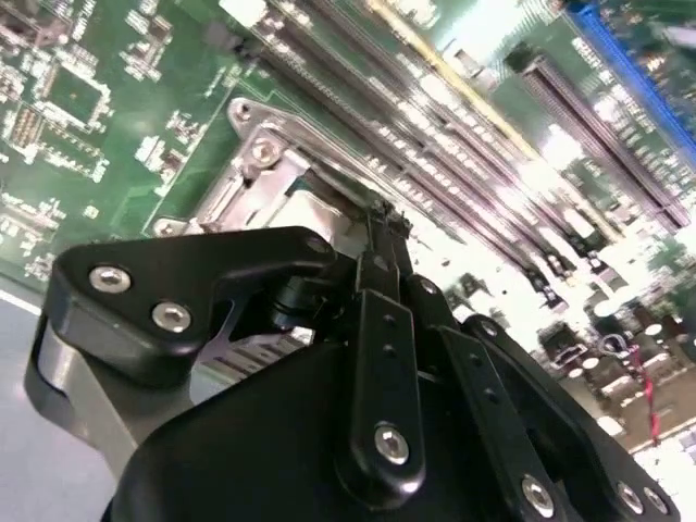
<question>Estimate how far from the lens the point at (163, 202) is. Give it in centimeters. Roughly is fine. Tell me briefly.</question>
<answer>Close to 16 cm.</answer>
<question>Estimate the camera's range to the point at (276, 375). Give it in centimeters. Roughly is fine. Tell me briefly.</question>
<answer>I'd say 7 cm.</answer>
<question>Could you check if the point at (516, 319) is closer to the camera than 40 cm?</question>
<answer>Yes</answer>
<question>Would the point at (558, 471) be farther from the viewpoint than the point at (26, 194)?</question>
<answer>No</answer>
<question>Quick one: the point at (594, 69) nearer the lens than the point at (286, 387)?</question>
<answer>No</answer>
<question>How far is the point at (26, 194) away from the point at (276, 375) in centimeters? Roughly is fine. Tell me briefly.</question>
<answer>approx 14 cm</answer>
